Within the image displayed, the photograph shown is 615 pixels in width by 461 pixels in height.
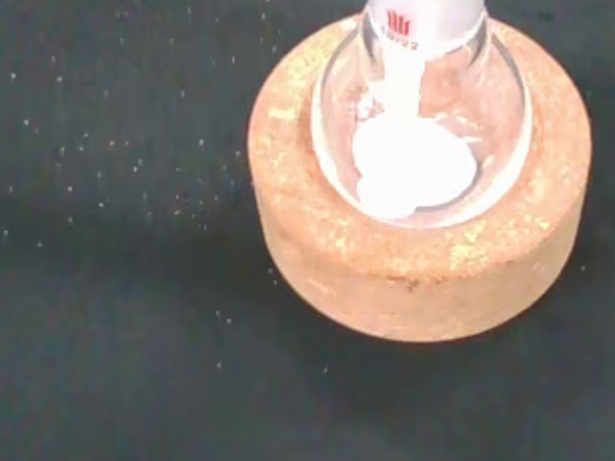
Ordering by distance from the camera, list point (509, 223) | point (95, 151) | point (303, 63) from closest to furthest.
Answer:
point (509, 223) → point (303, 63) → point (95, 151)

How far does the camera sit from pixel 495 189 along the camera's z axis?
10.54 inches

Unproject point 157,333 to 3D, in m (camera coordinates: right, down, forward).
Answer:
(-0.035, 0.024, 0.290)

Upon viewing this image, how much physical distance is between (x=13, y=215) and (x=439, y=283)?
112mm

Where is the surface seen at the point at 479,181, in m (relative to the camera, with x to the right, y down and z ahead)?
(0.038, -0.011, 0.267)

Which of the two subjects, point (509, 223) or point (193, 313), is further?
point (193, 313)

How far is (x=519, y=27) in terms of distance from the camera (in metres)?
0.337

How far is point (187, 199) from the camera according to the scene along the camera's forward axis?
31.1 centimetres

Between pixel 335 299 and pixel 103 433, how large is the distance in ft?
0.195

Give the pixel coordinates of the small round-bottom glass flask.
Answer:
[417, 131]

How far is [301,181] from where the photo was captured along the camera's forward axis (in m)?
0.273

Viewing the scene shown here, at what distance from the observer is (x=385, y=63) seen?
9.83 inches

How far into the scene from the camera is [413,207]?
265 millimetres

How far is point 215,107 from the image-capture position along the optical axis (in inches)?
12.84

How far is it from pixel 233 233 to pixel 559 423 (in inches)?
3.64

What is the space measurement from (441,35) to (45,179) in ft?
0.402

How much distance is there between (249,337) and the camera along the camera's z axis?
0.288 metres

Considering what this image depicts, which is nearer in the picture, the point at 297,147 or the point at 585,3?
the point at 297,147
